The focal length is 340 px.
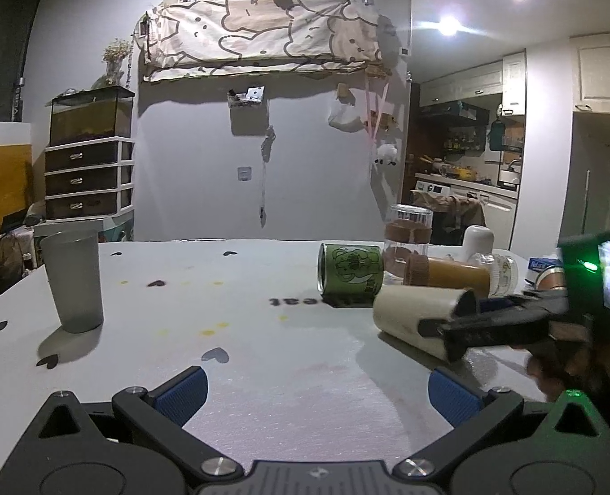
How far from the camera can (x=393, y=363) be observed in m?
0.318

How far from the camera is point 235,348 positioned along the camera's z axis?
33.3cm

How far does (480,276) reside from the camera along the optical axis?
423 millimetres

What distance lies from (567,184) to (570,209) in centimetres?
14.6

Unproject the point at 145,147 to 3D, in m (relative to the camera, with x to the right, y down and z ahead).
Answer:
(-0.645, -0.424, 1.214)

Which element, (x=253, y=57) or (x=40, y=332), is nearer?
(x=40, y=332)

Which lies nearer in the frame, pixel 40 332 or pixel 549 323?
pixel 549 323

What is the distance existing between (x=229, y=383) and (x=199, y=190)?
1141 millimetres

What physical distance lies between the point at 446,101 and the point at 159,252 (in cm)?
310.2

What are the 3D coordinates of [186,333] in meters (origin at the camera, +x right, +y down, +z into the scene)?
(-0.134, 0.093, 0.352)

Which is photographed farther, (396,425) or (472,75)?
(472,75)

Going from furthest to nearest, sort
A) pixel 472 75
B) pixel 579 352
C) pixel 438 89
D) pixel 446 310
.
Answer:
pixel 438 89, pixel 472 75, pixel 446 310, pixel 579 352

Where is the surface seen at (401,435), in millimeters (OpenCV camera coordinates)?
(73, 141, 218)

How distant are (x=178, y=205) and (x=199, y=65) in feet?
1.884

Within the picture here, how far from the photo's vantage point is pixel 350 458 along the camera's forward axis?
0.645 feet

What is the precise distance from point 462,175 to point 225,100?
2.388m

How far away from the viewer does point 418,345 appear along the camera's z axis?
326 millimetres

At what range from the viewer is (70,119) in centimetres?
97.3

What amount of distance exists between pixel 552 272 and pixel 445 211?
40.53 inches

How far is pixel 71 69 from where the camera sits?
1.044 meters

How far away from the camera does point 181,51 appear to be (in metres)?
1.097

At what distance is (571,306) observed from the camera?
18.5 cm

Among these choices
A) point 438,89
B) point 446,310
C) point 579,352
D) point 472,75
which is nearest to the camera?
point 579,352
